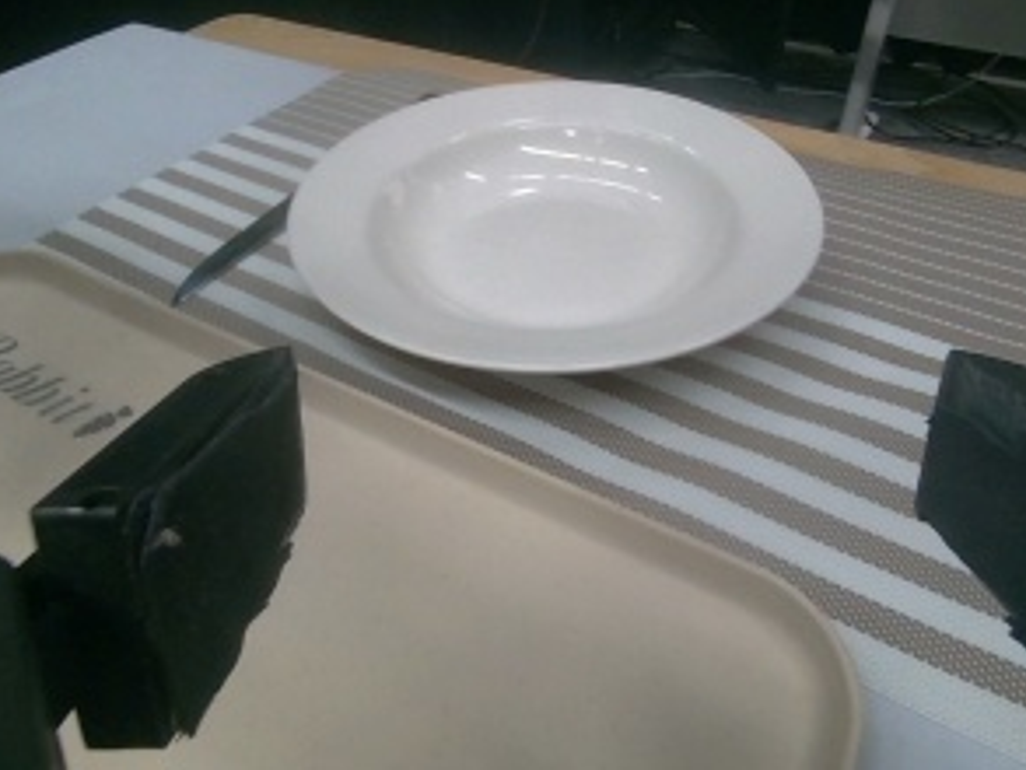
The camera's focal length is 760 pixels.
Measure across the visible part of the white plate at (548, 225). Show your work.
Actual size ≈ 20.5 cm
Opposite edges: (292, 225), (821, 225)
Size in the image = 821 − 292 = 529 px
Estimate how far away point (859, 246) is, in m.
0.339
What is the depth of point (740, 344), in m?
0.292
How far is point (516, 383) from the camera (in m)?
0.280
